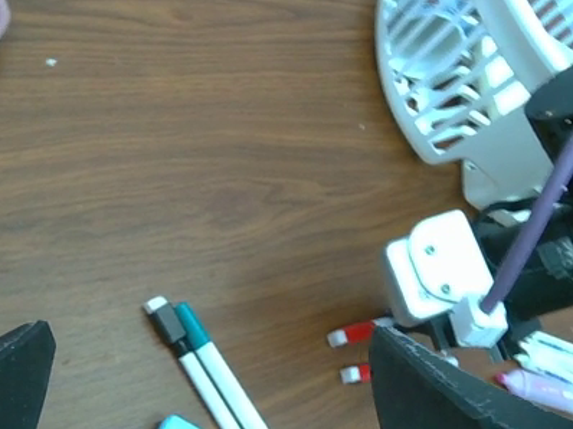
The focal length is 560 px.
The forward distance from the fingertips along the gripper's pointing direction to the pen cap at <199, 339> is 109 mm.
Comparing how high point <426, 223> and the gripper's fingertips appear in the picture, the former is higher.
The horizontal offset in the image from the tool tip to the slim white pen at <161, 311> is 38 mm left.
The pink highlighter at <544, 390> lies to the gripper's right.
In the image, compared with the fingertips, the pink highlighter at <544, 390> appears lower.
